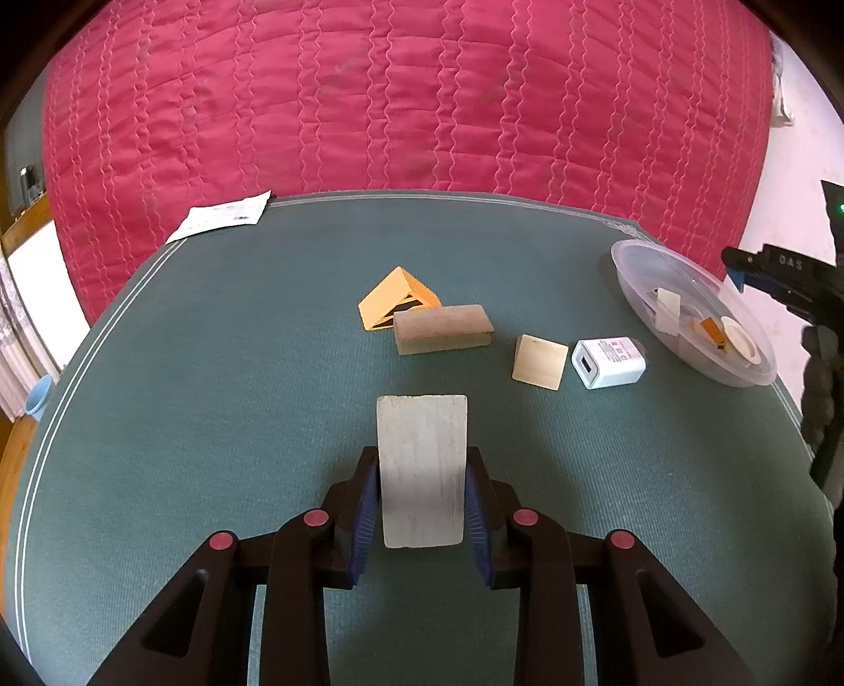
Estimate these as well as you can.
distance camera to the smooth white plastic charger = 17.3 cm
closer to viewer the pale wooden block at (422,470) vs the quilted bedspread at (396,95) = the pale wooden block
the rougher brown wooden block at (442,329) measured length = 6.1 cm
